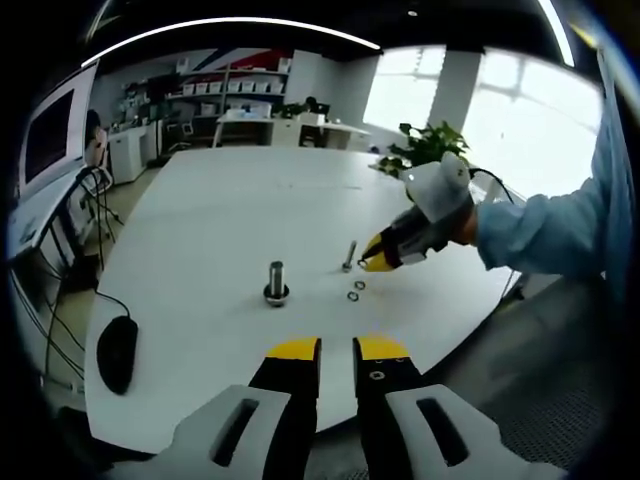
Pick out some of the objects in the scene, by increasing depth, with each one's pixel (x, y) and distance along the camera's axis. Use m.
1. large metal bolt: [275, 293], 0.275 m
2. white desk: [229, 256], 0.342 m
3. green potted plant: [429, 144], 0.859 m
4. white desk: [281, 132], 2.580 m
5. green potted plant: [290, 110], 2.871 m
6. white storage bin: [200, 88], 3.112 m
7. white storage bin: [233, 86], 3.435 m
8. white storage bin: [247, 86], 3.572 m
9. white storage bin: [261, 87], 3.720 m

